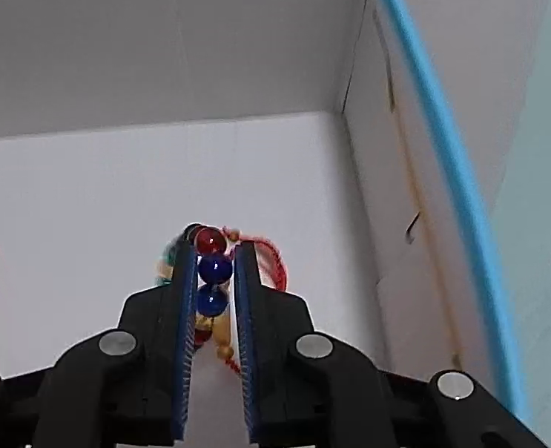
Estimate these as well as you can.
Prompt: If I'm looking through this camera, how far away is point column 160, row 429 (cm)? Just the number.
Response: 6.7

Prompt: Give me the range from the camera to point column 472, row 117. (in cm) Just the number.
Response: 28.9

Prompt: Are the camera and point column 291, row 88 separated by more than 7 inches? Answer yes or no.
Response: Yes

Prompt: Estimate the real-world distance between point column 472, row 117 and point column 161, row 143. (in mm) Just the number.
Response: 209

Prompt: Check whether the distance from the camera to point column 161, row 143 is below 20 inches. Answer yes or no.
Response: Yes

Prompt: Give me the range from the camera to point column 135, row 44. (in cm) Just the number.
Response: 21.1

